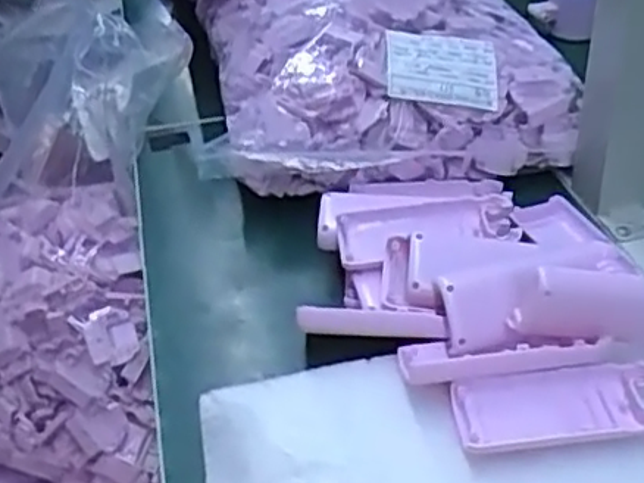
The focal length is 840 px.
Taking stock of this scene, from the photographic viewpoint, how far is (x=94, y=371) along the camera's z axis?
0.586 metres

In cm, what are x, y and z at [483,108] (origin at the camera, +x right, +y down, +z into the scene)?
(11.0, -9.1, 56.8)

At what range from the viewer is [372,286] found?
1.602 feet

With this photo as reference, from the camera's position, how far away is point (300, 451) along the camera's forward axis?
0.411 meters

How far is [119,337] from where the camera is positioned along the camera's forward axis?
0.597 meters

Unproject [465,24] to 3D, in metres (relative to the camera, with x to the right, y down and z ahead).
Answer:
(0.107, -0.162, 0.617)

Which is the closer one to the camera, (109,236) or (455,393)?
(455,393)

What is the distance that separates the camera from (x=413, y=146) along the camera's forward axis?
1.848ft

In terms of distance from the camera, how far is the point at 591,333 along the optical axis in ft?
1.392

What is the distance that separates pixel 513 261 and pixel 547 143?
164 mm

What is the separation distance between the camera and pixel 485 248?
1.496 ft

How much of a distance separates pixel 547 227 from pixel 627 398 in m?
0.169

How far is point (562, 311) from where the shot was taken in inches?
16.23

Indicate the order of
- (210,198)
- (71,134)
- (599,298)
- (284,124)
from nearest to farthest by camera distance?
1. (599,298)
2. (284,124)
3. (210,198)
4. (71,134)

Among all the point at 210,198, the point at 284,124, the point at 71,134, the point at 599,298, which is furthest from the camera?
the point at 71,134

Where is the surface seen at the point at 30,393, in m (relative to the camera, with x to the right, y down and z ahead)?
(-0.201, 0.105, 0.593)

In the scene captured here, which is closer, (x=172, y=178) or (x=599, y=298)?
(x=599, y=298)

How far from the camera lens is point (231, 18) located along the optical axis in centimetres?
69.8

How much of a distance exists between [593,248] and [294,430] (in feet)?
0.640

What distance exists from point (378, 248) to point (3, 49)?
419 millimetres

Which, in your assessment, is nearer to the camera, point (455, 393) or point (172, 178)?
point (455, 393)

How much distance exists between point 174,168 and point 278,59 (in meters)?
0.119

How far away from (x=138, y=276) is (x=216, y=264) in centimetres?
7.5
